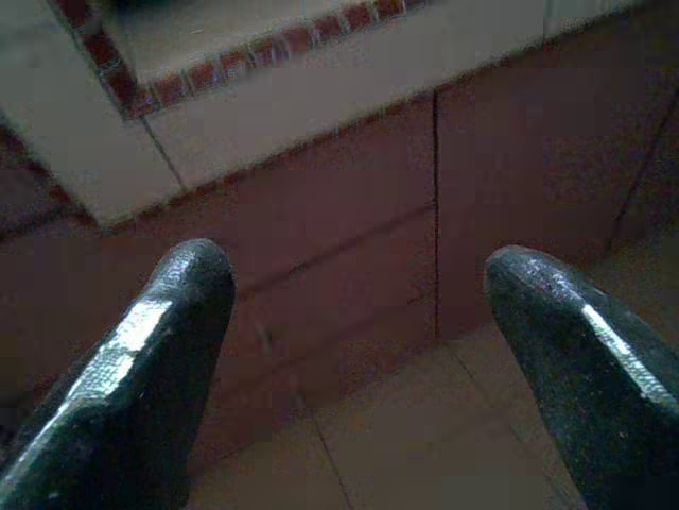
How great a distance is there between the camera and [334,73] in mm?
282

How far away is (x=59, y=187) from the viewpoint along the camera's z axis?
0.27 meters

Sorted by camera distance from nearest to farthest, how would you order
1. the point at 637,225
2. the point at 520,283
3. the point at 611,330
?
the point at 611,330
the point at 520,283
the point at 637,225

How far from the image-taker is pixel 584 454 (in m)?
0.07

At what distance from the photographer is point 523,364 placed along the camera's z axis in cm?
8.9

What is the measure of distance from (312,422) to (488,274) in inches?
28.32

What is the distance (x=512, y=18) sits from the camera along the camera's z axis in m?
0.31

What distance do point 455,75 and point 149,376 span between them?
0.33m

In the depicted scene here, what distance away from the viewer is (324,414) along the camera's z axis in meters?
0.76

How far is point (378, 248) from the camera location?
1.694ft

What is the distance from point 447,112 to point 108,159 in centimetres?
28.9

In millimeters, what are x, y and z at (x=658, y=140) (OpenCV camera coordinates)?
(459, -166, 627)

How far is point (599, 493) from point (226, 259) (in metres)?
0.08

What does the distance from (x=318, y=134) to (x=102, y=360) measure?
272 millimetres

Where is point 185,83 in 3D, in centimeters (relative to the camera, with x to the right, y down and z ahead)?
(-9.1, -9.8, 24.6)

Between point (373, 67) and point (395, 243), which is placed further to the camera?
point (395, 243)

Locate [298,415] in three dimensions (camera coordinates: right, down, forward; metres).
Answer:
(-0.080, 0.286, 0.766)

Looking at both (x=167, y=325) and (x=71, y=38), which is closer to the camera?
(x=167, y=325)

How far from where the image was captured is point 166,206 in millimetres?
344

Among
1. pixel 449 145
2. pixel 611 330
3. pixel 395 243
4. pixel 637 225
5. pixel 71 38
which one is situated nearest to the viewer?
pixel 611 330

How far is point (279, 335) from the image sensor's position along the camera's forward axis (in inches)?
22.24

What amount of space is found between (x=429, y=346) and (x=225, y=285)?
761 millimetres

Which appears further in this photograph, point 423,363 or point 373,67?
point 423,363
